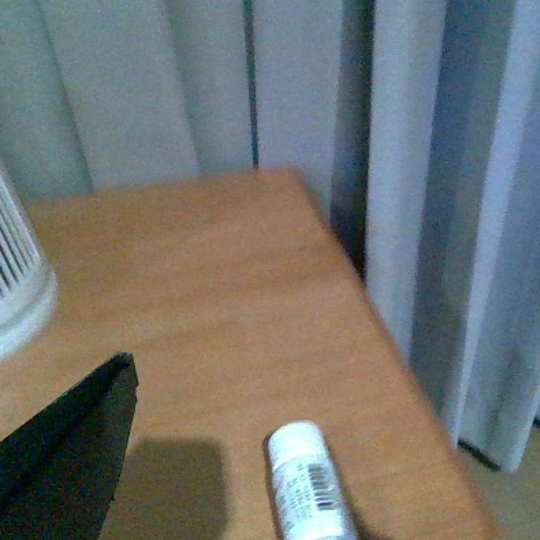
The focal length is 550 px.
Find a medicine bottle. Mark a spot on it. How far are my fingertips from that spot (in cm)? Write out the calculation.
Where the fingertips would meet: at (352, 373), depth ≈ 10.0 cm
Medicine bottle: at (312, 494), depth ≈ 23.5 cm
Forward = object depth − fingertip depth = 23.5 − 10.0 = 13.5 cm
Right of the fingertips ≈ -0.7 cm
Down from the fingertips ≈ 8.3 cm
Straight-line distance = √(forward² + right² + down²) = √(13.5² + (-0.7)² + 8.3²) = 15.9 cm
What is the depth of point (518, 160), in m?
0.544
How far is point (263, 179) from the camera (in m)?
0.506
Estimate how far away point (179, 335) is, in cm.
35.2
